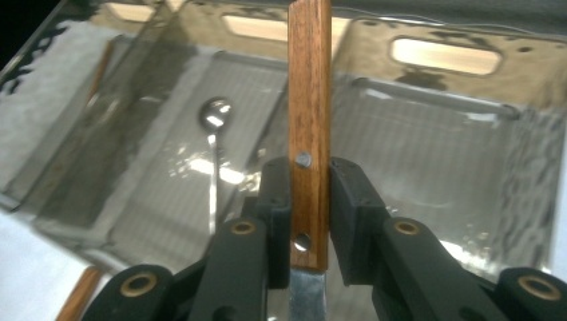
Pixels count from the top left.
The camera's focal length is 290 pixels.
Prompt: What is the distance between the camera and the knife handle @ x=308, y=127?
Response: approximately 8.6 centimeters

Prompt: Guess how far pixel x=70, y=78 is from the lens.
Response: approximately 38.8 centimeters

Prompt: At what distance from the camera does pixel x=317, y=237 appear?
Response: approximately 8.6 centimeters

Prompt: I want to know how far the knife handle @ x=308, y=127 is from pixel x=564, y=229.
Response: approximately 16.2 centimeters

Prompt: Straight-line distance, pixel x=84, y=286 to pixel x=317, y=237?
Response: approximately 28.1 centimeters

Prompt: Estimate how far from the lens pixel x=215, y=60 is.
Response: approximately 36.4 centimeters

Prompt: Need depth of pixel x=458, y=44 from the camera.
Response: approximately 22.9 centimeters

